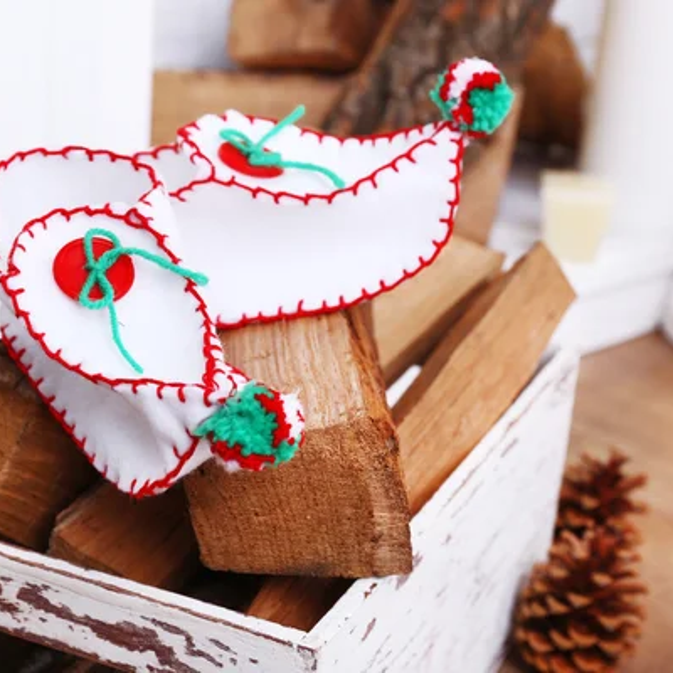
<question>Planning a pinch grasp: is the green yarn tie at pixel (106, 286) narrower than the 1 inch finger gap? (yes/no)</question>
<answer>No</answer>
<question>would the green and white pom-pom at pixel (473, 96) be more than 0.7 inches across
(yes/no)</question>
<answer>Yes</answer>
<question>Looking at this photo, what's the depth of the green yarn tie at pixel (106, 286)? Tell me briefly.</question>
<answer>In camera coordinates, the green yarn tie at pixel (106, 286) has a depth of 20.5 inches.</answer>
